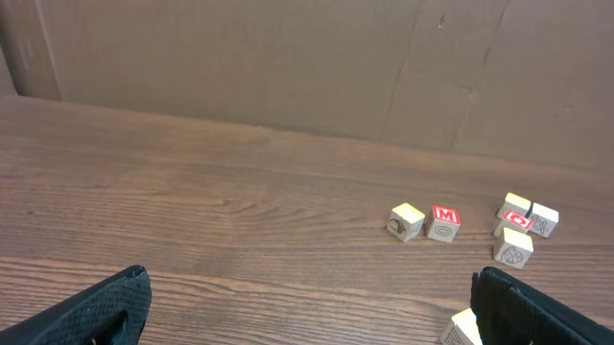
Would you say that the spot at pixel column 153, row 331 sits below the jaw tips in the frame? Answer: yes
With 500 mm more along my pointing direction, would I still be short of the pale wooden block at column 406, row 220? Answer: no
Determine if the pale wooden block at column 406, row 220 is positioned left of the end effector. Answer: no
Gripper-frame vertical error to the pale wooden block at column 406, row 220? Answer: down: 138 mm
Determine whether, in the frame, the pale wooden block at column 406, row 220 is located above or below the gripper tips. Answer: above
